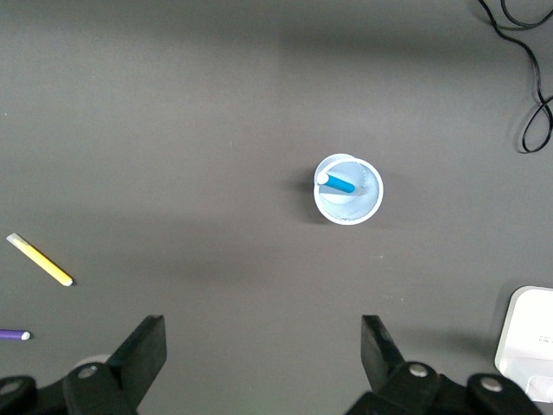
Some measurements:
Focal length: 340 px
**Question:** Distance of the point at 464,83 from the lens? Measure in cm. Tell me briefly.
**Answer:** 49.2 centimeters or so.

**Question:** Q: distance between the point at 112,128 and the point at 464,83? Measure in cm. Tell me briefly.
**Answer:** I'd say 54.9 centimeters.

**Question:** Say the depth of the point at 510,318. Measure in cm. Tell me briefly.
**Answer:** Its depth is about 55.3 centimeters.

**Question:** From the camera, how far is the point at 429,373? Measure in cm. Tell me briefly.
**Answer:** Roughly 10.1 centimeters from the viewpoint.

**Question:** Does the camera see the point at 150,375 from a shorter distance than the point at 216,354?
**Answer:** yes

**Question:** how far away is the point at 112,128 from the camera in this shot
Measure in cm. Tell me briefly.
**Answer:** It's about 53.8 centimeters away.

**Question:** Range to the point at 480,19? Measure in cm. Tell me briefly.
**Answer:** I'd estimate 47.4 centimeters.

